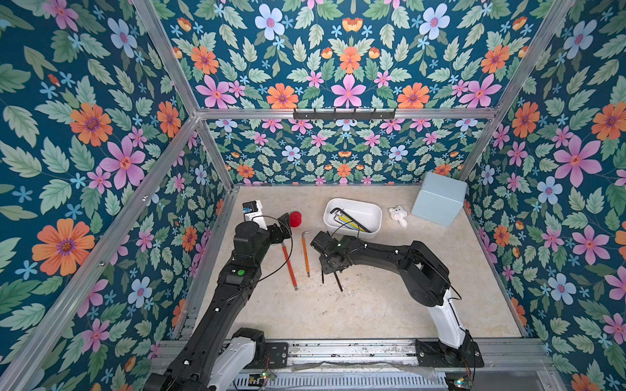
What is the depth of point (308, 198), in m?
1.178
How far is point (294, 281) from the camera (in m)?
0.905
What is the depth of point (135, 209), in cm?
64.9
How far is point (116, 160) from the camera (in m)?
0.632
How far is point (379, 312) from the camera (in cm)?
84.1
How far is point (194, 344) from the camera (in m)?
0.435
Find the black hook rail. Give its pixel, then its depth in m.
(314, 115), 0.939 m
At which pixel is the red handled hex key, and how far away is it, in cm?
(289, 262), 95.4 cm
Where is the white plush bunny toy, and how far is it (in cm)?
(398, 214), 106.3 cm
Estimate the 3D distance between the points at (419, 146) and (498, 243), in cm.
52.8
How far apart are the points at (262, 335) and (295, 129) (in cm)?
78.1
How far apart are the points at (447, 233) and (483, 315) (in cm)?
34.2
